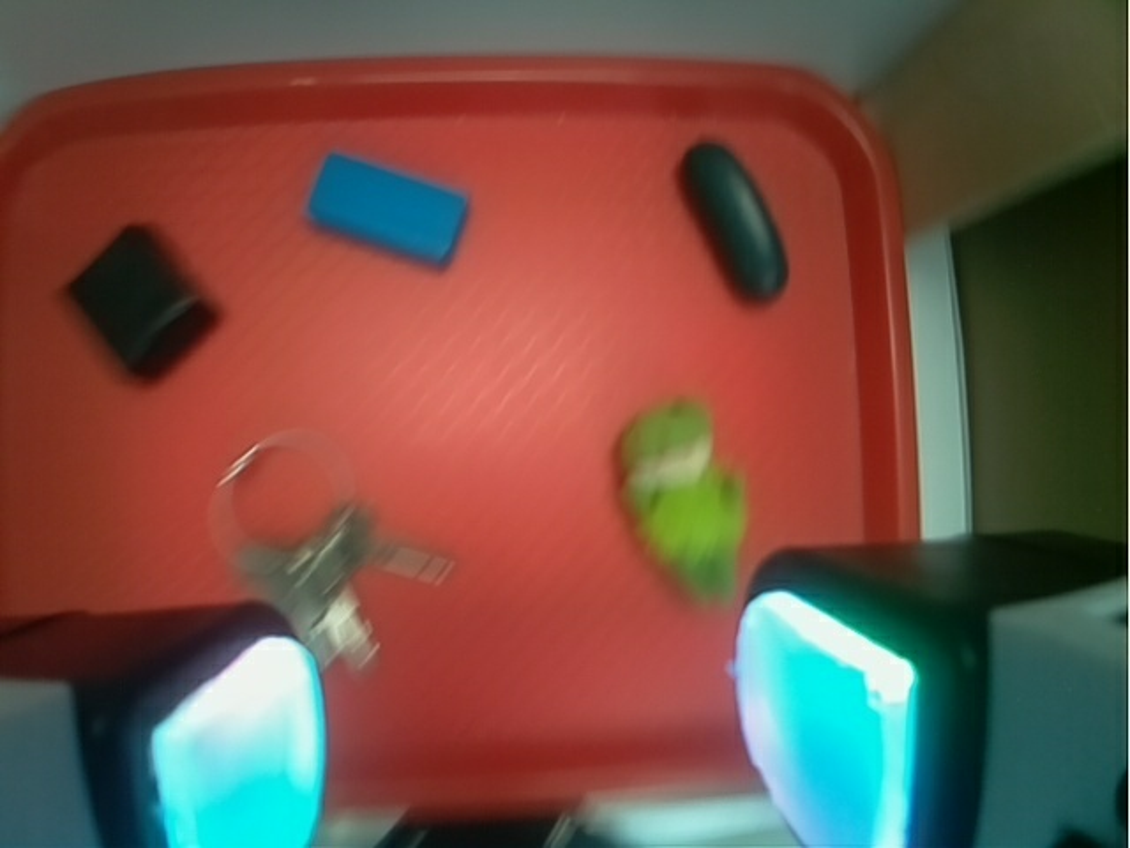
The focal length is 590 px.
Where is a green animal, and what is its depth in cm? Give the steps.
Location: (689, 504)
Edges: (637, 531), (741, 479)
Apparent span = sqrt((741 - 637)^2 + (531 - 479)^2) = 116 px
Physical span: about 4.3 cm
Depth = focal length * physical span / apparent span = 590 * 4.3 / 116 = 21.9 cm
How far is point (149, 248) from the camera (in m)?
0.212
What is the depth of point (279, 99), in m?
0.223
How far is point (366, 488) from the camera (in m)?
0.229
